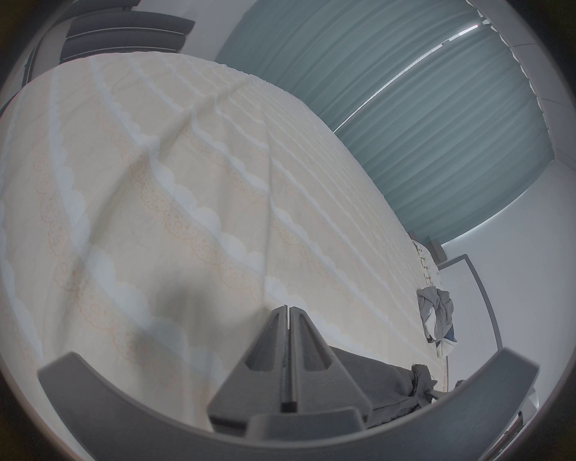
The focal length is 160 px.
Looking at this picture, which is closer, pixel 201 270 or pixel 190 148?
pixel 201 270

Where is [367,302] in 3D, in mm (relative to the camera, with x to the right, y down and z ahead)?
(124, 111, 212)

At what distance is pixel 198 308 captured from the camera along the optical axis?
83 millimetres

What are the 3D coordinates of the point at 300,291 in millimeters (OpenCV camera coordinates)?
(13, 58, 143)

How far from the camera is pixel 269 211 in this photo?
16.4 centimetres

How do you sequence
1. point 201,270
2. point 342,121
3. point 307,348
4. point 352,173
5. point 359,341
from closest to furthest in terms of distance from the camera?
point 307,348, point 201,270, point 359,341, point 352,173, point 342,121

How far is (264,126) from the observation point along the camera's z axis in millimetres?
260

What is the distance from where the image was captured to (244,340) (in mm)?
90

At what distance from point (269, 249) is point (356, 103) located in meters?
1.564

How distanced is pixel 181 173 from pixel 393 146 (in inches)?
63.28

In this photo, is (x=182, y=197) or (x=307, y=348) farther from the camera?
(x=182, y=197)

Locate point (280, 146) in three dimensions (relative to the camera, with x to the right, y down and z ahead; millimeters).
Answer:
(-12, -151, 261)

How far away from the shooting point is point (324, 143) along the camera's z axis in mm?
513

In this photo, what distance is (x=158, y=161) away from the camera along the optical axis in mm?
102

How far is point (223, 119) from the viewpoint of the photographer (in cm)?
19.2

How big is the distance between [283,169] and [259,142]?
2.24 inches

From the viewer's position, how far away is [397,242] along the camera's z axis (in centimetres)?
59.6

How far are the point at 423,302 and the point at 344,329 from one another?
58.8 centimetres

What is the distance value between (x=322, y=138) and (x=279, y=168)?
462 millimetres

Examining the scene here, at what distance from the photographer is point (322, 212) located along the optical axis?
9.47 inches

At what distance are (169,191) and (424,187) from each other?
182.8 centimetres

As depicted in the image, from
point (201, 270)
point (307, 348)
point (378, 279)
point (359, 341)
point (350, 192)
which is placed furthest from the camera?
point (350, 192)

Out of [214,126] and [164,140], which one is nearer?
[164,140]
